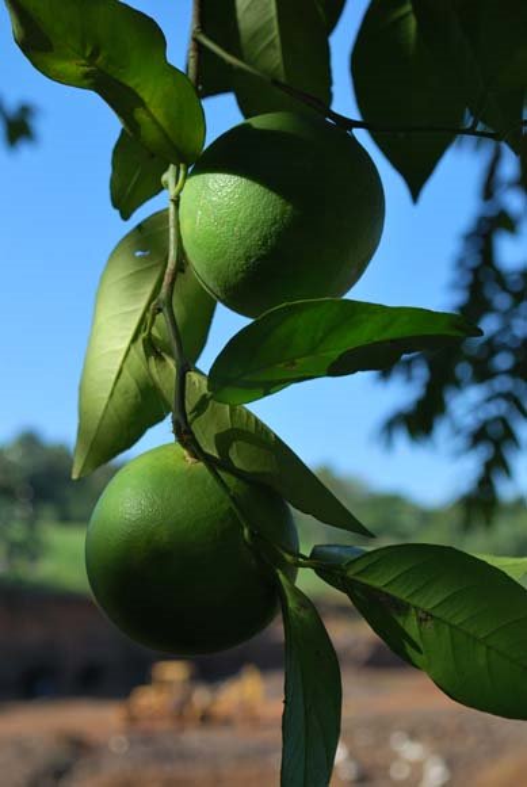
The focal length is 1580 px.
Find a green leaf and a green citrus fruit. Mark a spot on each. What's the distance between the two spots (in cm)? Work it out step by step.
Green leaf: at (325, 344), depth ≈ 51.3 cm
Green citrus fruit: at (183, 553), depth ≈ 54.4 cm
Gap in the image plane ≈ 8.5 cm
Depth gap = 54.4 - 51.3 = 3.1 cm
Distance = √(gap in the image plane² + depth gap²) = √(8.5² + 3.1²) = 9.0 cm
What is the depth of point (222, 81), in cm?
71.6
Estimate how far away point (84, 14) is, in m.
0.55
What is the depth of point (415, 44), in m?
0.69
